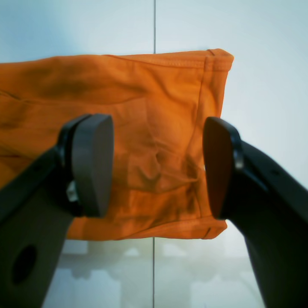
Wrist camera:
How much farther the spot at (160, 152) is than the spot at (26, 207) from the camera: 13.2 centimeters.
The z-distance from the camera to the spot at (178, 214) is 20.0 centimeters.
From the viewpoint of this photo, the t-shirt at (10, 141) is 19.4 centimeters away.
